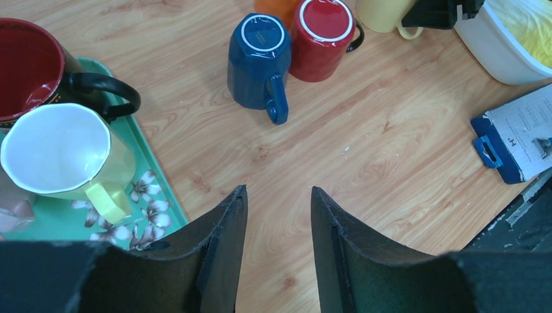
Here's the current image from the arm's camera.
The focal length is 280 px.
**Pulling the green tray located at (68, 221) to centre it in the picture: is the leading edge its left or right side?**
Right.

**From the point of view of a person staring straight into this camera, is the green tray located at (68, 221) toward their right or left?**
Right.

